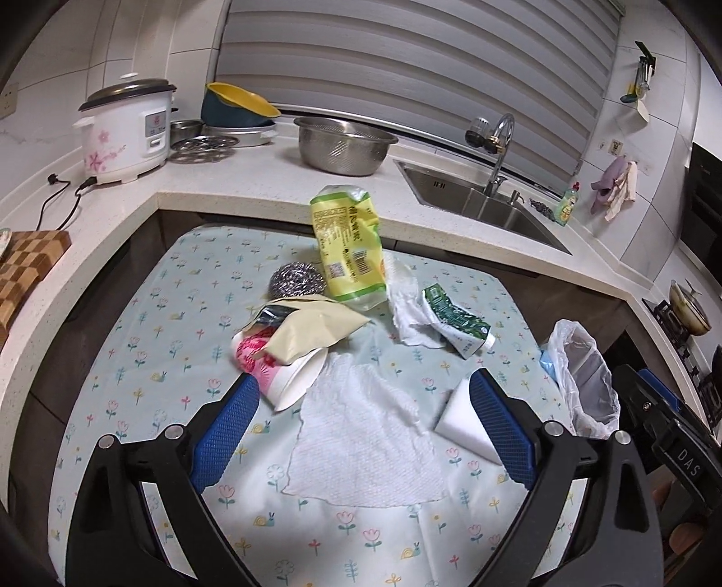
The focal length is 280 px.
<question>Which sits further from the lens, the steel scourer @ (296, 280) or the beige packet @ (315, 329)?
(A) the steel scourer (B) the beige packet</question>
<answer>A</answer>
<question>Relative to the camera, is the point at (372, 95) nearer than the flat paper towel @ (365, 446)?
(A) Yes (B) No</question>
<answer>B</answer>
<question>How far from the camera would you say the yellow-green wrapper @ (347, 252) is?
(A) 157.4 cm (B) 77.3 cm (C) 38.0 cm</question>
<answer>C</answer>
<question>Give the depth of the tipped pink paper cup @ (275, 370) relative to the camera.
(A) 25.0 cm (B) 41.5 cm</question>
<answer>A</answer>
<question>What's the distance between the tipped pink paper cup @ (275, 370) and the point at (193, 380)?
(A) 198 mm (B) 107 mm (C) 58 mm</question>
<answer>B</answer>
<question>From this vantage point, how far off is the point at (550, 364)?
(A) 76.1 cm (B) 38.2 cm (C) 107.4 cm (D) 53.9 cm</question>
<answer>B</answer>
